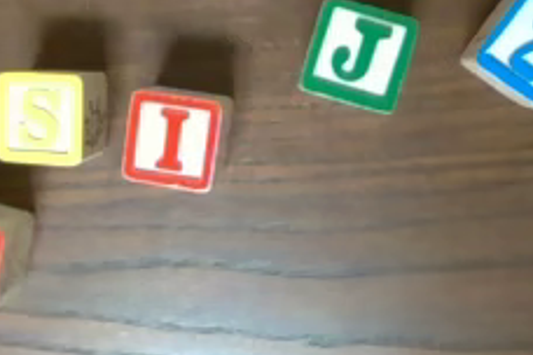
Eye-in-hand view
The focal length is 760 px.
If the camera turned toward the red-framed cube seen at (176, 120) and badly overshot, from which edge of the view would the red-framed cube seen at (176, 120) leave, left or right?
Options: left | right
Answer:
right
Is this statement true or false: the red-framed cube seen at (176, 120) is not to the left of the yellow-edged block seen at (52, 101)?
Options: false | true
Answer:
true
